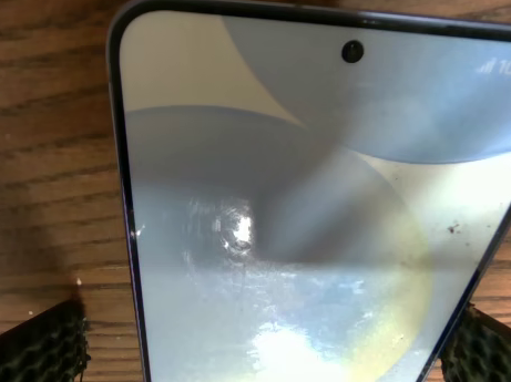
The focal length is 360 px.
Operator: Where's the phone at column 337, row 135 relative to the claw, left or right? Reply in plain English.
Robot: Relative to my fingers, the phone at column 337, row 135 is on my right.
